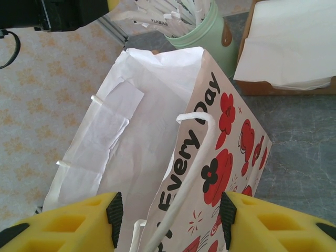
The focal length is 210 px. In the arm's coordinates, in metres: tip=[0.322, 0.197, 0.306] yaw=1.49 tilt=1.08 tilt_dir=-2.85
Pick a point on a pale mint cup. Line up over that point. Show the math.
Pale mint cup: at (207, 33)
Spot straight below the gripper: (283, 226)
Gap right in the image ≈ -0.024 m
Gap up in the image ≈ 0.299 m
Image right, in the arm's axes = (cos(yaw), sin(yaw)) = (cos(1.49), sin(1.49)) = (0.081, 0.997)
Image up, in the arm's axes = (-sin(yaw), cos(yaw)) = (-0.997, 0.081)
Move = gap right × image right + gap up × image up = -0.024 × (0.081, 0.997) + 0.299 × (-0.997, 0.081) = (-0.300, 0.000) m
Goal = tip + move = (0.322, 0.197) + (-0.300, 0.000) = (0.022, 0.197) m
Distance to move = √((-0.300)² + 0.000²) = 0.300 m
Lined up before the move (within 0.02 m)? 0.300 ≥ 0.02, so no
